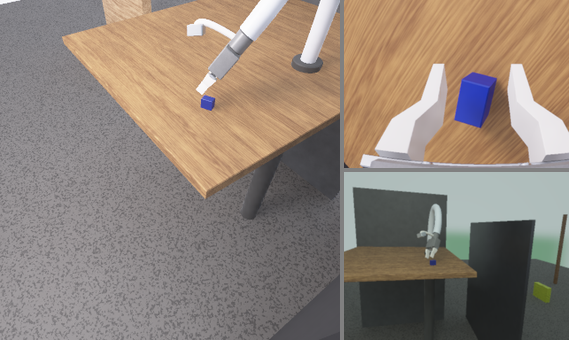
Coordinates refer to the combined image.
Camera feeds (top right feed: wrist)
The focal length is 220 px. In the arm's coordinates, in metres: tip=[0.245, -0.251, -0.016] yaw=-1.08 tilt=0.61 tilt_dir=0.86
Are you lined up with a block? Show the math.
Block: at (475, 99)
Spot straight below the gripper: (492, 65)
Gap right in the picture: about -0.005 m
Gap up in the picture: about -0.019 m
Picture right, in the arm's axes = (cos(yaw), sin(yaw)) = (cos(-1.08), sin(-1.08)) = (0.471, -0.882)
Picture up, in the arm's axes = (-sin(yaw), cos(yaw)) = (0.882, 0.471)
Move = gap right * picture right + gap up * picture up = -0.005 * (0.471, -0.882) + (-0.019) * (0.882, 0.471) = (-0.019, -0.005) m
Target = tip + move = (0.245, -0.251) + (-0.019, -0.005) = (0.226, -0.256) m
Length of the move = sqrt((-0.019)^2 + (-0.005)^2) = 0.01965 m
Lined up (within 0.02 m)? 0.01965 < 0.02, so yes
